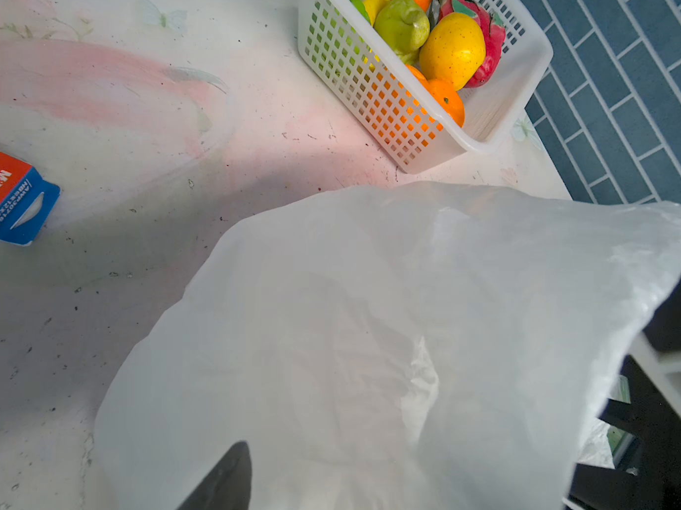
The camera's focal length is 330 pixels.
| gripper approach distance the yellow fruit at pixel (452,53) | 37.5 cm |
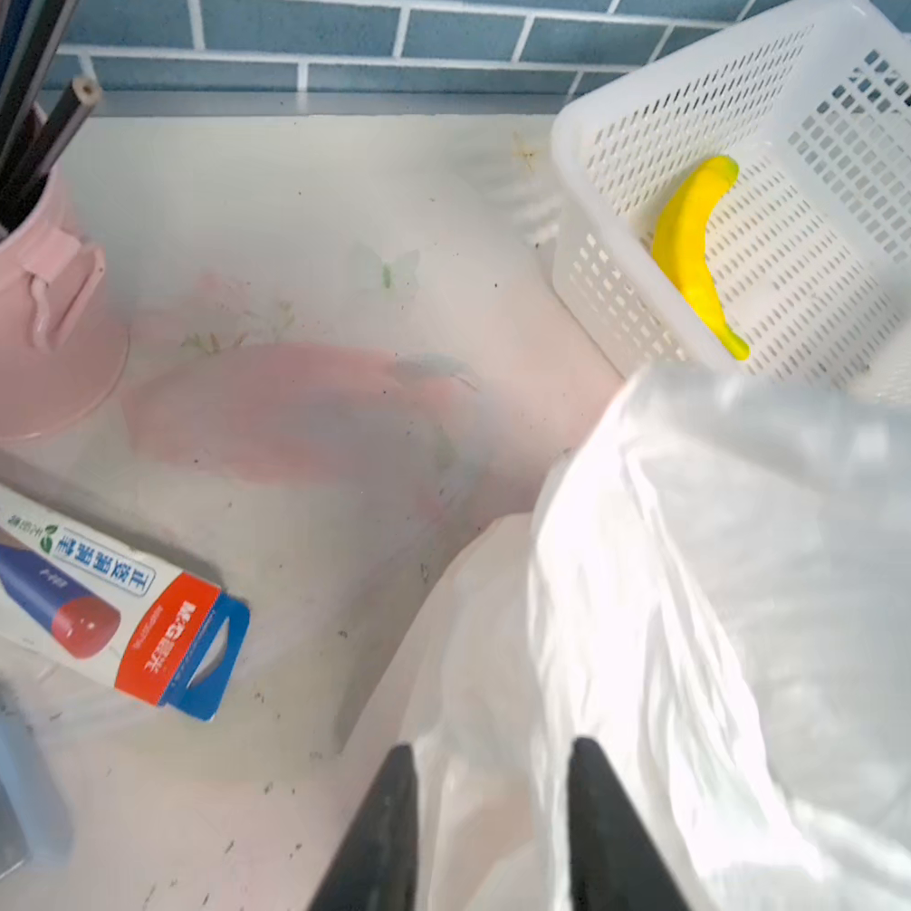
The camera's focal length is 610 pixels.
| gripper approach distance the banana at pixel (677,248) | 33.8 cm |
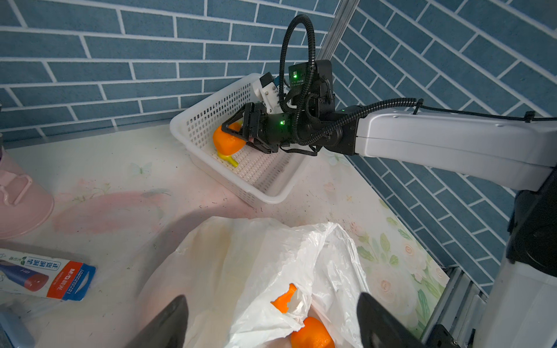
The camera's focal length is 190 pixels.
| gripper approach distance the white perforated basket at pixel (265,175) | 40.4 cm |
